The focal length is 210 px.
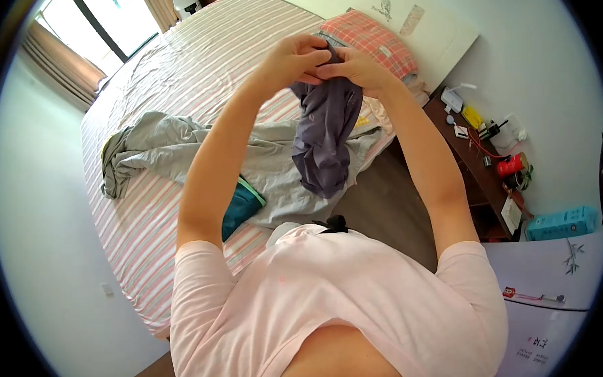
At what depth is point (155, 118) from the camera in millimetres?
841

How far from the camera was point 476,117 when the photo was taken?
32.62 inches

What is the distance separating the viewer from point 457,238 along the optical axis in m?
0.230

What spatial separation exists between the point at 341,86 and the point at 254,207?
2.115 ft

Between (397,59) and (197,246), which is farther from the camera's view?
(397,59)

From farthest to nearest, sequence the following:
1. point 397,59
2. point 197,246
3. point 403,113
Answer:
point 397,59, point 403,113, point 197,246

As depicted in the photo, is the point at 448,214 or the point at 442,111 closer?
the point at 448,214

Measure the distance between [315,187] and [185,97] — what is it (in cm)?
91.7

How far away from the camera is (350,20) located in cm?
80.4

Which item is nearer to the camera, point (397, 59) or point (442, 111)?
point (397, 59)

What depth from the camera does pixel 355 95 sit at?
29.9cm

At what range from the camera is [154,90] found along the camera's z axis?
1.022 m

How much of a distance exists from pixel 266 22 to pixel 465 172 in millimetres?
1614

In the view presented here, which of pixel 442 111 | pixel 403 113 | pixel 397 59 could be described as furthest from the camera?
pixel 442 111

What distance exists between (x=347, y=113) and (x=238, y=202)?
0.587 meters

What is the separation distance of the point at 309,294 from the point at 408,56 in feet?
3.692

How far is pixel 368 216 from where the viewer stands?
1355mm

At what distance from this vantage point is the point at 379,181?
4.509 ft

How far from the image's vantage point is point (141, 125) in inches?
32.36

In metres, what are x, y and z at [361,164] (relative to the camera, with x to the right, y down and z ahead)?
(0.271, -0.107, 0.908)

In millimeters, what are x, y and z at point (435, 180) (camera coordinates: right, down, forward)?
(203, -10, 263)

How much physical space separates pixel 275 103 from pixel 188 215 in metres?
0.847

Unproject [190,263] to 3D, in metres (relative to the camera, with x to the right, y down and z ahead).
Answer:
(-0.132, 0.091, 0.208)
